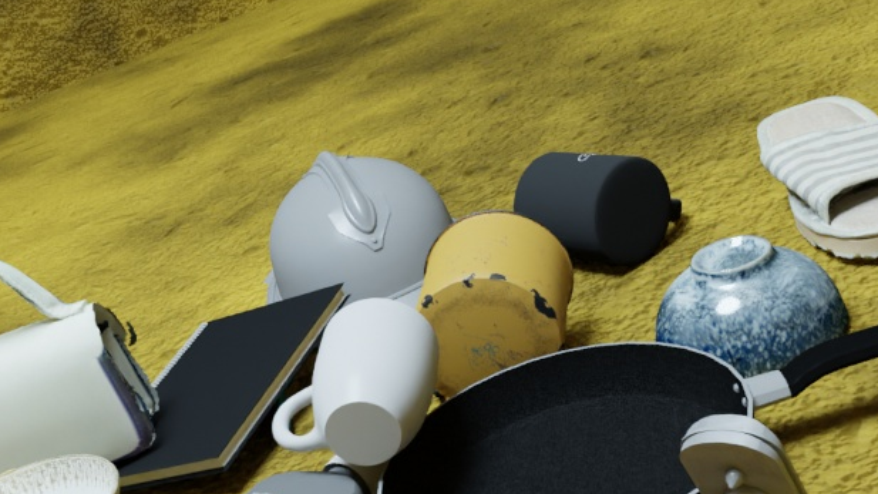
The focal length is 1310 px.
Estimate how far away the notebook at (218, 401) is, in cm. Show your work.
Opposite edges: (123, 488), (341, 288)
Actual size ≈ 21.8 cm
Size in pixels = √((341 − 123)² + (488 − 288)²) = 296 px
Distance from the camera = focal length × actual size / size in pixels = 1310 × 21.8 / 296 = 96.5 cm
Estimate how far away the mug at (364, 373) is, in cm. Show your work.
Opposite edges: (395, 299), (306, 451)
Actual size ≈ 10.2 cm
Size in pixels = √((395 − 306)² + (451 − 299)²) = 176 px
Distance from the camera = focal length × actual size / size in pixels = 1310 × 10.2 / 176 = 75.9 cm
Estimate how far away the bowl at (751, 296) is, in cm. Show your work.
Opposite edges: (656, 313), (849, 313)
Actual size ≈ 11.6 cm
Size in pixels = 849 − 656 = 193 px
Distance from the camera = focal length × actual size / size in pixels = 1310 × 11.6 / 193 = 78.7 cm
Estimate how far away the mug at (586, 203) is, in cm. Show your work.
Opposite edges: (513, 208), (681, 208)
Actual size ≈ 12.6 cm
Size in pixels = 681 − 513 = 168 px
Distance from the camera = focal length × actual size / size in pixels = 1310 × 12.6 / 168 = 98.2 cm
